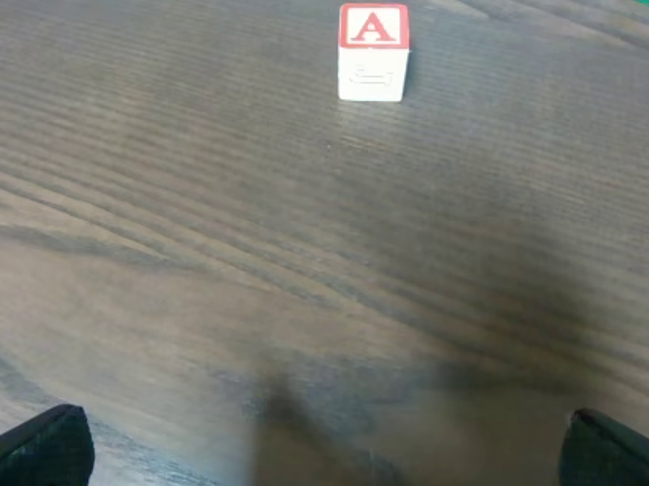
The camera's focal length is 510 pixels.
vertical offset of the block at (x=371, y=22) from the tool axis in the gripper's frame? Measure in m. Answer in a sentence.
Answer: The up/down move of the end effector in its own frame that lines it up with the block at (x=371, y=22) is 0.064 m up.
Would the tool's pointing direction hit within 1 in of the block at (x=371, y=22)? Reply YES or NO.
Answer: NO
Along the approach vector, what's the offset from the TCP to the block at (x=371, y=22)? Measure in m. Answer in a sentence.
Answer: Moving straight along its axis, the tool tip reaches the level of the block at (x=371, y=22) after 0.173 m.
